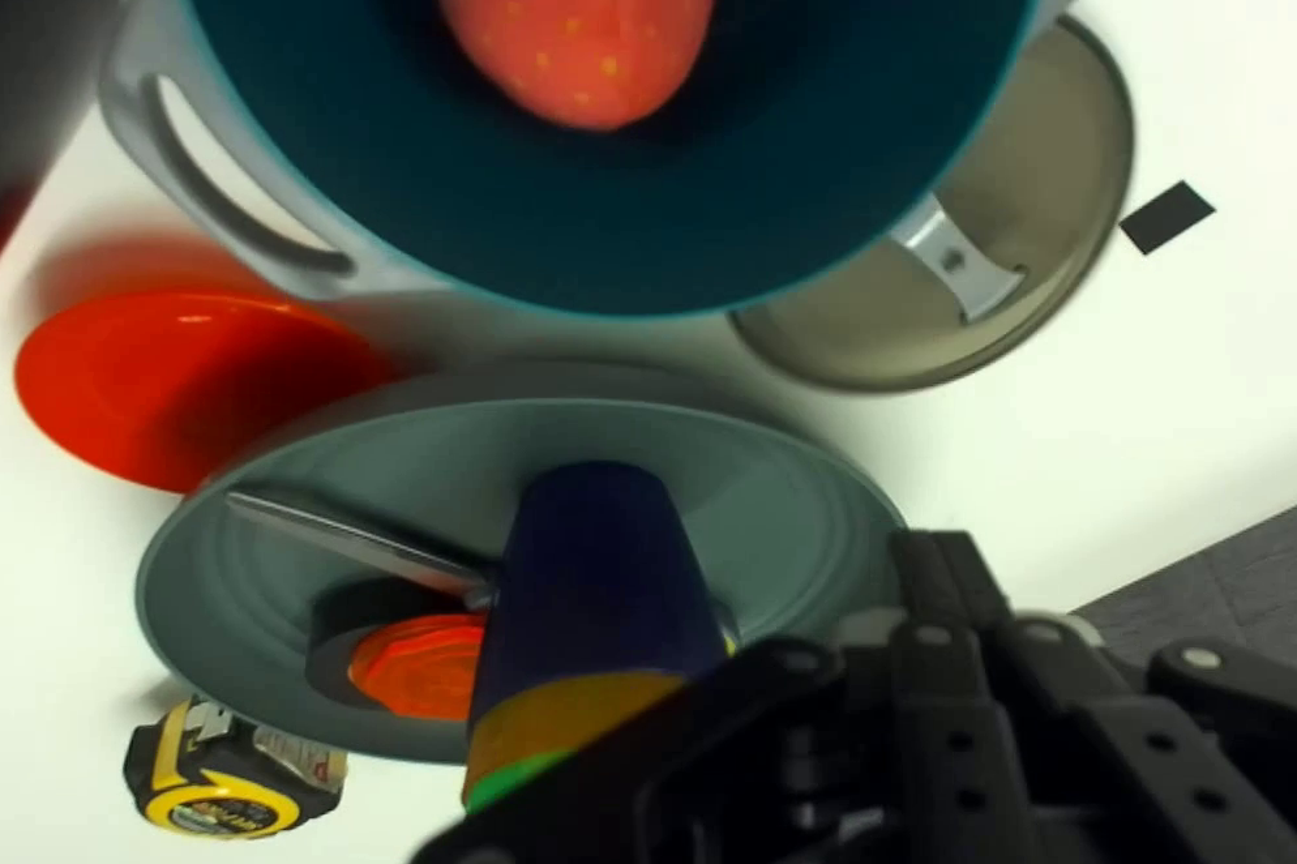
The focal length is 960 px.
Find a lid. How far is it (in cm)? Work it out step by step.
Pixel: (1031, 222)
Edge pixels: (814, 384), (1129, 102)
Size in pixels = sqrt((1129 - 814)**2 + (384 - 102)**2) = 423 px
True size ~ 11.5 cm
Distance = focal length * true size / size in pixels = 960 * 11.5 / 423 = 26.1 cm
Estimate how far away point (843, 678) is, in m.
0.121
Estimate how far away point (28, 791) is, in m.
0.476
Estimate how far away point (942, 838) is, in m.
0.082
